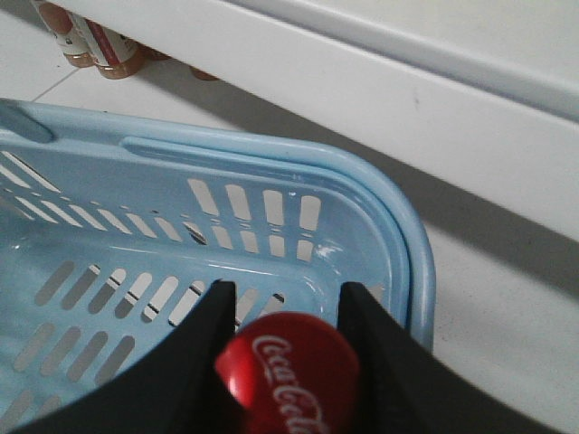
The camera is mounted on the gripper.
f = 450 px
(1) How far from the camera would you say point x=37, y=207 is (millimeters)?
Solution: 311 millimeters
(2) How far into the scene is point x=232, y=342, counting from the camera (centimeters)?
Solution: 8.8 centimeters
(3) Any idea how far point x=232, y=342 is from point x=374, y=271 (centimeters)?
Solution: 10.8 centimeters
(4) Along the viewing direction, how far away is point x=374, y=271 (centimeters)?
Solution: 18.5 centimeters
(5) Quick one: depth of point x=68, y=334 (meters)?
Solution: 0.322 meters
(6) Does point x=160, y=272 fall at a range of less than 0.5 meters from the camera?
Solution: Yes
